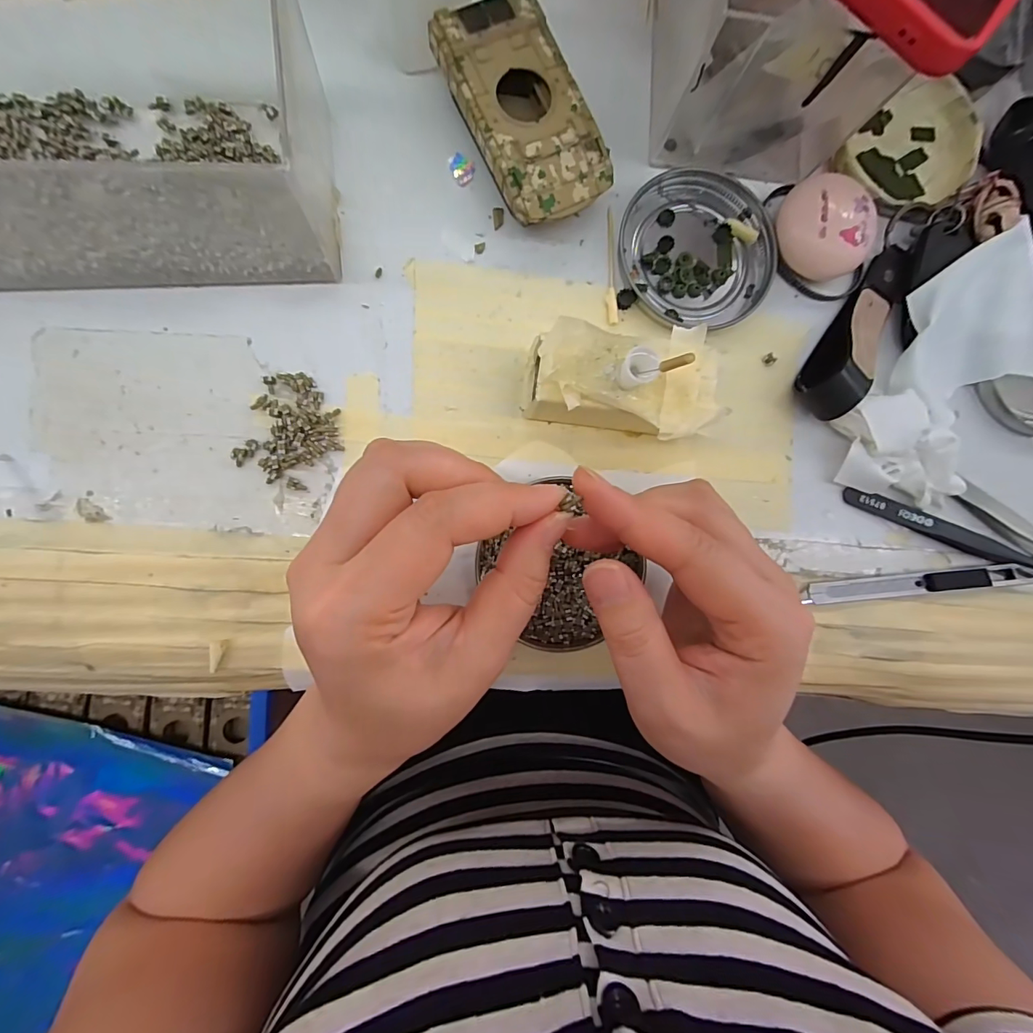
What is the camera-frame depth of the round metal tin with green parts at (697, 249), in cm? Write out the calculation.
Opposite edges: (692, 169), (692, 327)
True size across the line of sight ~ 8.0 cm
Size in pixels = 327 - 169 = 158 px
Focal length ~ 460 px
Distance from the camera = focal length * true size / size in pixels = 460 * 8.0 / 158 = 23.3 cm
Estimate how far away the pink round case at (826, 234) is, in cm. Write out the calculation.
Opposite edges: (826, 171), (826, 282)
True size across the line of sight ~ 5.6 cm
Size in pixels = 282 - 171 = 111 px
Distance from the camera = focal length * true size / size in pixels = 460 * 5.6 / 111 = 23.2 cm
